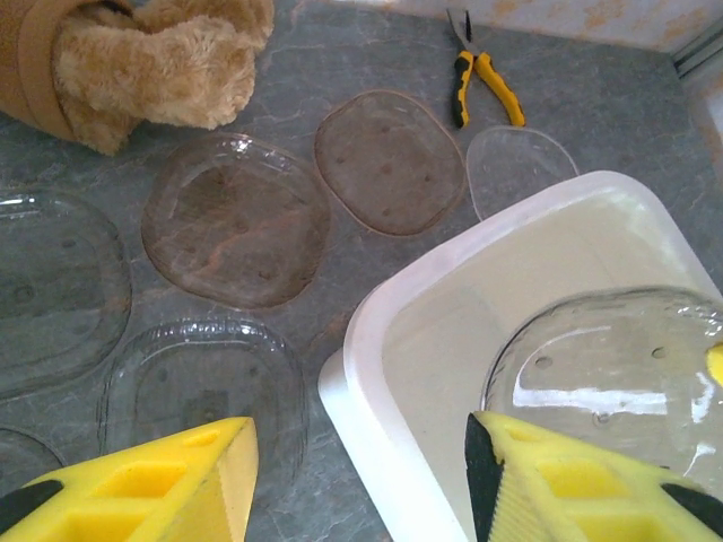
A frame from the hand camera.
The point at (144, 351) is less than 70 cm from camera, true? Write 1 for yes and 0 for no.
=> 1
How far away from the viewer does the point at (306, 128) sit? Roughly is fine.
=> 42 cm
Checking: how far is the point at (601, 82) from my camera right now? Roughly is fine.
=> 57 cm
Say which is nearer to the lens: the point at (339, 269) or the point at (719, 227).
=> the point at (339, 269)
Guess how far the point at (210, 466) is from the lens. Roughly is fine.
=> 7 cm
